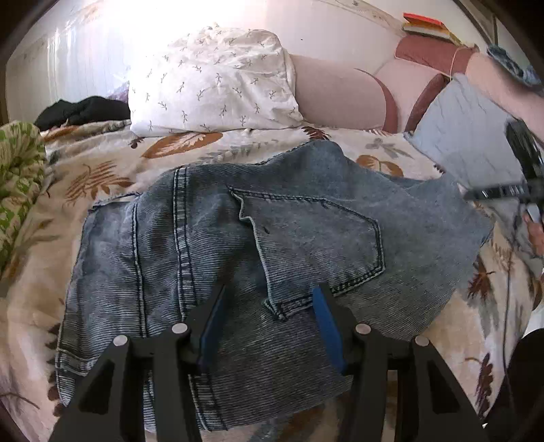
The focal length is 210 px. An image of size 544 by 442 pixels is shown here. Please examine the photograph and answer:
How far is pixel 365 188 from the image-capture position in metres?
0.202

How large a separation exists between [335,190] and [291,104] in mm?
276

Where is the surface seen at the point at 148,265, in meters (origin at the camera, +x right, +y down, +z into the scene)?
(-0.079, 0.021, 0.121)

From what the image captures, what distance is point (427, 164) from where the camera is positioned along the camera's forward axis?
1.423ft

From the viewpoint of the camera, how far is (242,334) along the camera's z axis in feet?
0.323

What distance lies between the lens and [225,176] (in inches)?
6.59

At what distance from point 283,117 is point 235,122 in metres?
0.099

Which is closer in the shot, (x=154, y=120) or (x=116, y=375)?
(x=116, y=375)

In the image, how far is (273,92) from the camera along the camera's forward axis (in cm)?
35.3

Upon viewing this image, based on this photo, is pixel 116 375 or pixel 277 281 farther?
pixel 277 281

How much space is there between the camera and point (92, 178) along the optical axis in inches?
9.21

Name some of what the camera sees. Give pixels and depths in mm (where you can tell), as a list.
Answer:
- pale blue quilted cushion (466,143)
- pink padded headboard (340,95): 467 mm
- white twig-print pillow (214,78): 310 mm
- leaf-patterned bedspread (102,177): 236 mm
- black garment (82,111)

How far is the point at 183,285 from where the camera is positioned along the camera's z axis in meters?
0.115

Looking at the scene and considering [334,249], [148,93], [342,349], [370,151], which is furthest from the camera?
[370,151]

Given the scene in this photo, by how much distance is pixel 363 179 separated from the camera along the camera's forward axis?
0.694 feet

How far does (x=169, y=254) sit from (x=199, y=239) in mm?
23

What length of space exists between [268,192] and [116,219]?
0.133 meters

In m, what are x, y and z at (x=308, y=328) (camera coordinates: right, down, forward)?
(0.021, 0.050, 0.102)
